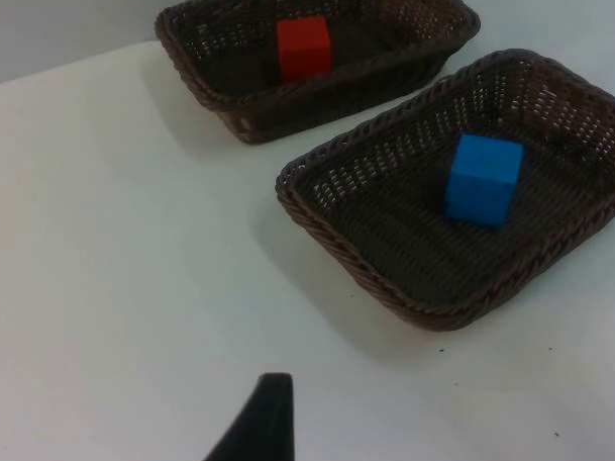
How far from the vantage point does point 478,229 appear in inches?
20.08

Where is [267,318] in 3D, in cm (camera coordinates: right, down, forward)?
(-3.1, 6.8, 47.5)

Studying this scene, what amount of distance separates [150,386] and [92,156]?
267 mm

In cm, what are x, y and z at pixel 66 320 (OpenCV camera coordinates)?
(-18.6, 7.0, 48.1)

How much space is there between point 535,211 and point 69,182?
0.420m

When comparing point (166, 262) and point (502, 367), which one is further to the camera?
point (166, 262)

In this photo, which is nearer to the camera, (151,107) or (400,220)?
(400,220)

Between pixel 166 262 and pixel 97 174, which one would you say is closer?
pixel 166 262

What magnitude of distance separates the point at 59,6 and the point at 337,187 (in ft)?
1.246

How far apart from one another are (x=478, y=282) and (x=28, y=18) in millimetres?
532

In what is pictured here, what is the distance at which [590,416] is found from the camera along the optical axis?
0.414 metres

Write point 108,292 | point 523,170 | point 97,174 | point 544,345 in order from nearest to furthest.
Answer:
1. point 544,345
2. point 108,292
3. point 523,170
4. point 97,174

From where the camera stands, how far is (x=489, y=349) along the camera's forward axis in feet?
1.479

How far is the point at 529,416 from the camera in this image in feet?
1.365

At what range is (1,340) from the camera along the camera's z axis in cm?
47.2

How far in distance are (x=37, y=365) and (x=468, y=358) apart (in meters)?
0.313

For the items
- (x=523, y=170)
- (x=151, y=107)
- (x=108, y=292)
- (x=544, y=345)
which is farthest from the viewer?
(x=151, y=107)

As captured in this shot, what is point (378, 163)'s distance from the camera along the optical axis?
542 millimetres

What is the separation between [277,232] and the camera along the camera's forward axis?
534mm

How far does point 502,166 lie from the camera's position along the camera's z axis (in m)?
0.485

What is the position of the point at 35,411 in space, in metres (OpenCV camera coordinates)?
(-0.188, 0.126, 0.431)

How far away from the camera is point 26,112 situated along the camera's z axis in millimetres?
658

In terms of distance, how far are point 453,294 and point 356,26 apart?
37.7 centimetres
